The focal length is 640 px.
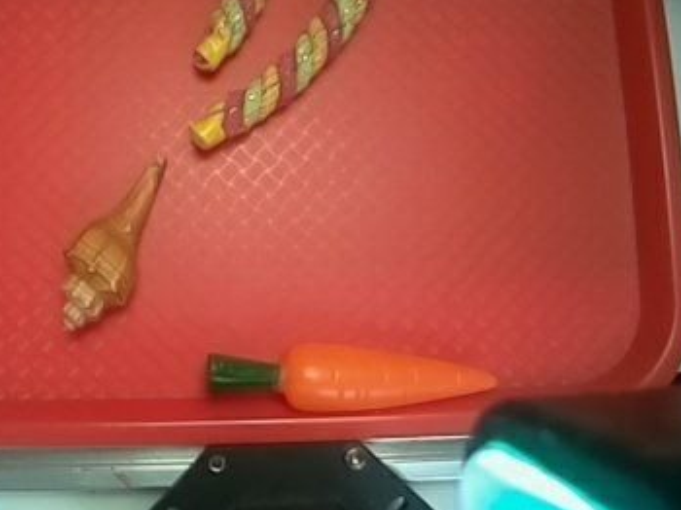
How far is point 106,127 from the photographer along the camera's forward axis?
0.968ft

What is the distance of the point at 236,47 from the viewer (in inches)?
11.98

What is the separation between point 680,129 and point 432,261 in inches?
5.34

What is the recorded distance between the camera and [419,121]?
0.320 meters

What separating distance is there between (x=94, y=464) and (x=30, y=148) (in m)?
0.154

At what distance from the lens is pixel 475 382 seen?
30.2 centimetres

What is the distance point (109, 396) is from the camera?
0.282 meters

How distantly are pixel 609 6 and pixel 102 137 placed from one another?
26.3 cm

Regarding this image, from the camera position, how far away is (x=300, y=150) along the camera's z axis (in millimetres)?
309

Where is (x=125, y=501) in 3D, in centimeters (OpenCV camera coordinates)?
(-10.0, 11.7, 28.9)

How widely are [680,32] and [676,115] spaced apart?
62mm

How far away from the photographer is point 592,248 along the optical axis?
327 millimetres

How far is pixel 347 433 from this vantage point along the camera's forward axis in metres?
0.285

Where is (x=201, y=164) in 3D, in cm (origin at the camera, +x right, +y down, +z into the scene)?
(-6.5, -4.3, 30.1)

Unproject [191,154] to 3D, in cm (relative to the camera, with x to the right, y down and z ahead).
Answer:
(-6.9, -4.8, 30.0)

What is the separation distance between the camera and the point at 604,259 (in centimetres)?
32.8

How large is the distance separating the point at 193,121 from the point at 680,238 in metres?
0.236

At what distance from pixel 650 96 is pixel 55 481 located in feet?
1.119
